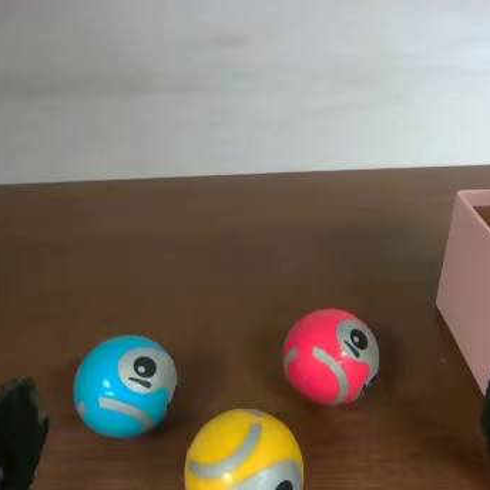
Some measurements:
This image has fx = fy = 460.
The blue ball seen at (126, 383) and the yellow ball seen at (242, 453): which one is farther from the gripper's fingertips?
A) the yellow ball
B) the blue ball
B)

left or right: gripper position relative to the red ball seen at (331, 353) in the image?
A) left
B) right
A)

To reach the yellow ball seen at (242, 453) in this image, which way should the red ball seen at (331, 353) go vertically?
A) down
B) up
A)

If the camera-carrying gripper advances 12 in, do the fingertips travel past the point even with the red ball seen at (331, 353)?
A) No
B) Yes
B)

